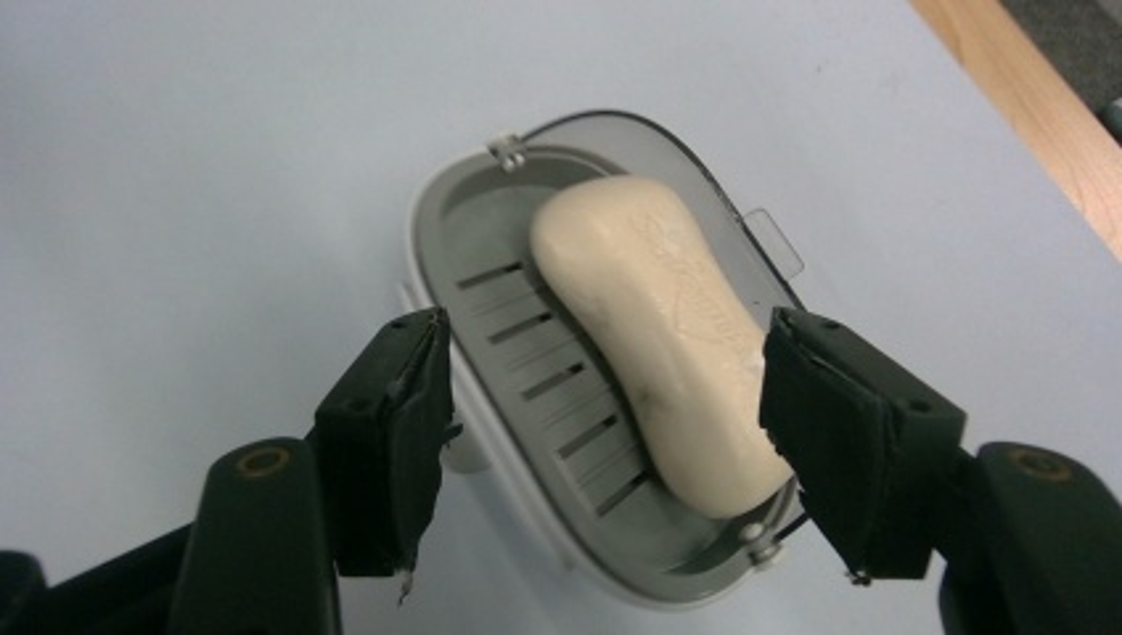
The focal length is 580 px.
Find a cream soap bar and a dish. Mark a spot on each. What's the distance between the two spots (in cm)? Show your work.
Cream soap bar: at (662, 332), depth ≈ 13.9 cm
Dish: at (451, 226), depth ≈ 15.3 cm
Offset in the image plane ≈ 6.0 cm
Depth offset = 15.3 − 13.9 = 1.4 cm
Total distance = √(offset in the image plane² + depth offset²) = √(6.0² + 1.4²) = 6.2 cm
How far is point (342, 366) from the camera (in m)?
0.189
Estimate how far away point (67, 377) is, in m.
0.182
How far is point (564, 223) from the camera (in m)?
0.145
